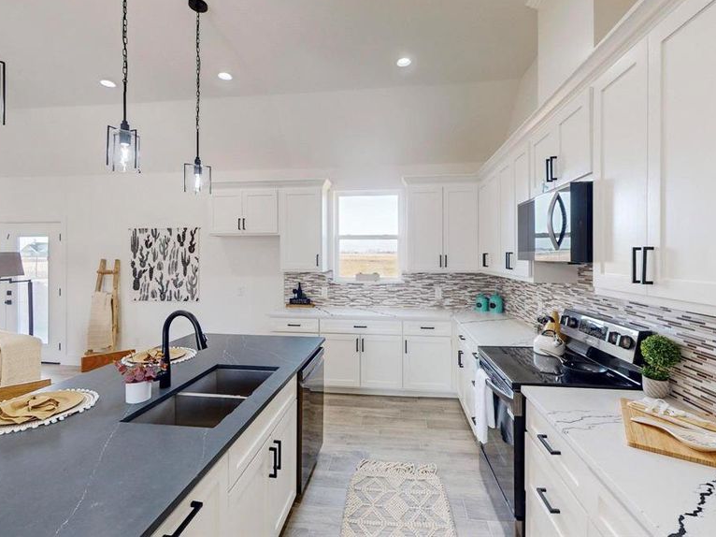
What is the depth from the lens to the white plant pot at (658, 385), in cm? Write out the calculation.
Opposite edges: (642, 387), (670, 387)
True size parallel to the image plane ≈ 13.1 cm
Size in pixels = 670 - 642 = 28 px
Focal length ≈ 350 px
Distance = focal length × true size / size in pixels = 350 × 13.1 / 28 = 163.8 cm
